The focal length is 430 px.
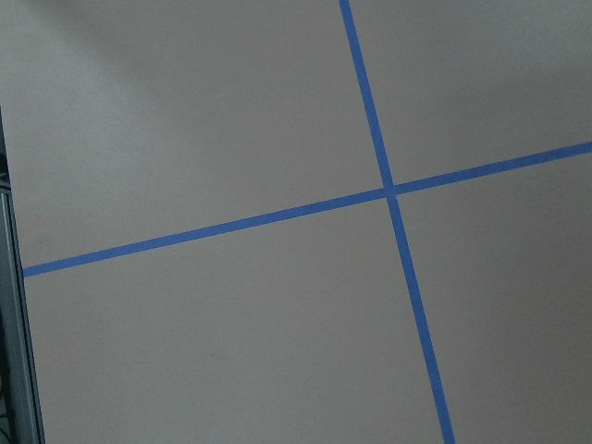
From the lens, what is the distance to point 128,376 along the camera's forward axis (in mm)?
437

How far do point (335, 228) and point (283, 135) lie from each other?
0.363 feet

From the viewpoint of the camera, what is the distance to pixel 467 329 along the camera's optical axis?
0.409 meters

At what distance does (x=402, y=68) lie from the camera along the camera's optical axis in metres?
0.438

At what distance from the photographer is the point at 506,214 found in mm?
415

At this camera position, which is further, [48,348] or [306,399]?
[48,348]

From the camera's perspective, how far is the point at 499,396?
0.401m

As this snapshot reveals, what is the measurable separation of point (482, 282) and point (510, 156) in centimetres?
12.6

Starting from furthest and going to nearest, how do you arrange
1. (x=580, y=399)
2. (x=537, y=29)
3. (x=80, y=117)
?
(x=80, y=117), (x=537, y=29), (x=580, y=399)

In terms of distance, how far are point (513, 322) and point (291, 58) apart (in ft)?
1.124

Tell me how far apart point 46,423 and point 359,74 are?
1.586 feet

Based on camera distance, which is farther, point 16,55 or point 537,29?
point 16,55

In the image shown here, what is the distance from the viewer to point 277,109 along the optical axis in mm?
447

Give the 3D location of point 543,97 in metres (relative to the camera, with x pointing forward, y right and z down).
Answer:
(0.422, 0.244, -0.124)

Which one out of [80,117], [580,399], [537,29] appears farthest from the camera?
[80,117]

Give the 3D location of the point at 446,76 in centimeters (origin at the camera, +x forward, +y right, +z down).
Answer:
(43.3, 15.2, -14.9)

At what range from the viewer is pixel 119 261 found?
1.472 feet

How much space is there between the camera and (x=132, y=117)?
18.19 inches

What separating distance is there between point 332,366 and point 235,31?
1.186 ft

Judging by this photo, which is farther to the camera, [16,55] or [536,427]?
[16,55]

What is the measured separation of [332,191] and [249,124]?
0.112 m

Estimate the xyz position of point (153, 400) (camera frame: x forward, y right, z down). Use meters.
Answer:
(0.432, -0.144, 0.178)

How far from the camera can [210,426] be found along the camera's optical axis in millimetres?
424
